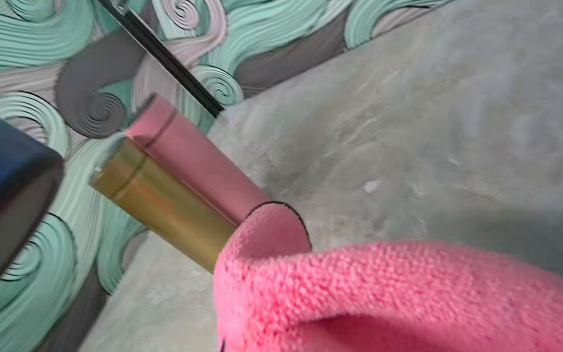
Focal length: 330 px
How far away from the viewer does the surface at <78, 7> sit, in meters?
approx. 0.730 meters
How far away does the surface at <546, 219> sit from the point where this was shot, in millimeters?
approx. 267 millimeters
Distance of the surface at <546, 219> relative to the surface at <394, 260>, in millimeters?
approx. 264 millimeters
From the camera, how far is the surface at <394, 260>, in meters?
approx. 0.067 meters
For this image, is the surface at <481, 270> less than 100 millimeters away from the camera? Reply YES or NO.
YES
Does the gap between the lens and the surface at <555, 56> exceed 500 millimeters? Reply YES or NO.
NO
